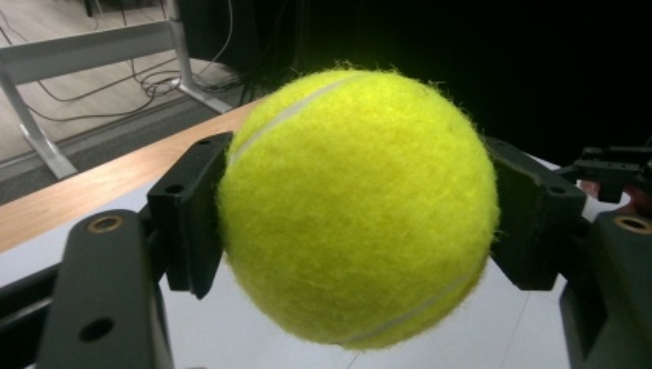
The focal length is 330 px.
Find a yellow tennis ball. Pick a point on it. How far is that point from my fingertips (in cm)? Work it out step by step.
Where the fingertips would meet: pixel (340, 170), depth ≈ 10.8 cm
Yellow tennis ball: pixel (357, 208), depth ≈ 7.0 cm
Ahead = object depth − fingertip depth = 7.0 − 10.8 = -3.8 cm
Right of the fingertips ≈ 0.2 cm
Down from the fingertips ≈ 1.0 cm
Total distance = √(ahead² + right² + down²) = √((-3.8)² + 0.2² + 1.0²) = 3.9 cm
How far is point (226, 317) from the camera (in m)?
0.274
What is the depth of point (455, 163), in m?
0.075
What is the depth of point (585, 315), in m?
0.071
